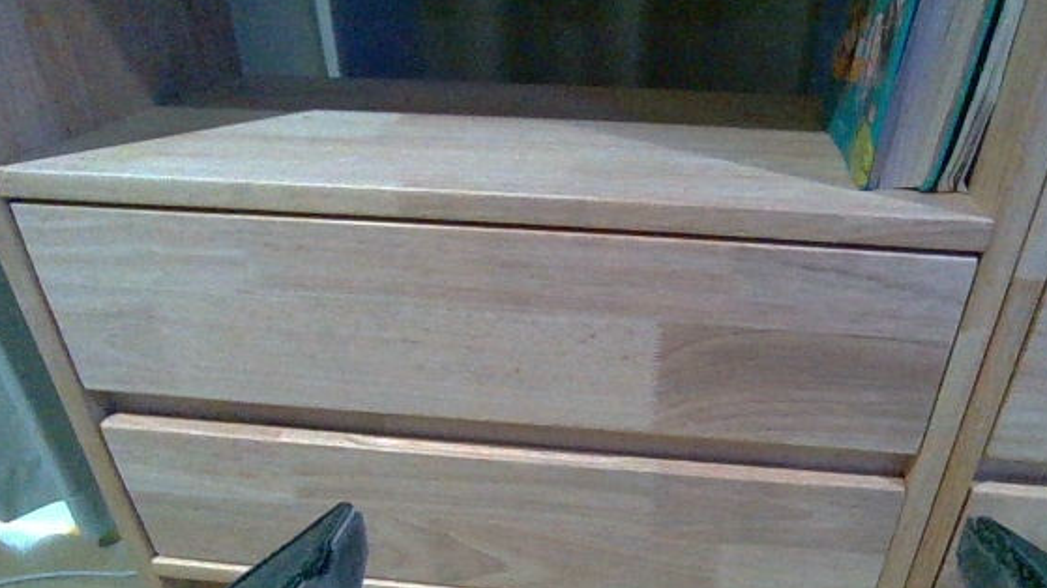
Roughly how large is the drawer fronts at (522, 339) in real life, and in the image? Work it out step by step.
Real size ≈ 54.5 cm
Edges: (54, 313), (943, 364)
Apparent size = √((943 − 54)² + (364 − 313)²) = 890 px
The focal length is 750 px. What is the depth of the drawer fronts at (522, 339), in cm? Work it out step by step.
Depth = focal length × real size ÷ apparent size = 750 × 54.5 ÷ 890 = 45.9 cm
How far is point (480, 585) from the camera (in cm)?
56.5
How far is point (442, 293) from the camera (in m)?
0.43
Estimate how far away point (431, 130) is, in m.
0.51
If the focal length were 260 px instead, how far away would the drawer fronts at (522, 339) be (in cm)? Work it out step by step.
Depth = focal length × real size ÷ apparent size = 260 × 54.5 ÷ 890 = 15.9 cm
